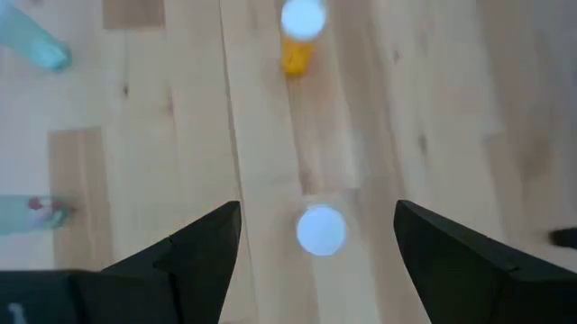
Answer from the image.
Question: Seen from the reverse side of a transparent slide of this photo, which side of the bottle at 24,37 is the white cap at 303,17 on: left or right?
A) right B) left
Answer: B

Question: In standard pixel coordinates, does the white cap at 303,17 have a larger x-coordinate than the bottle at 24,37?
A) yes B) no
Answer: A

